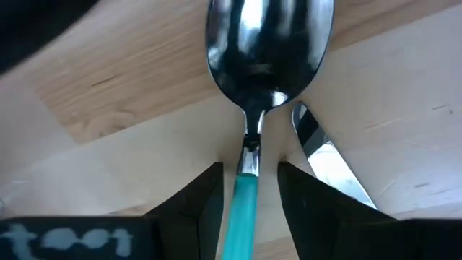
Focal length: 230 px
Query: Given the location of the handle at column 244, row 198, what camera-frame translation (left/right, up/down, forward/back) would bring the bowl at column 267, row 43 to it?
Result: left: 0.7 cm / down: 5.9 cm / forward: 2.4 cm
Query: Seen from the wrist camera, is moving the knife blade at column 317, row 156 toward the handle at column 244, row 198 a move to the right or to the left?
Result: left
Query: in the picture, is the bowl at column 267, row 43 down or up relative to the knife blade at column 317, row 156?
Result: up
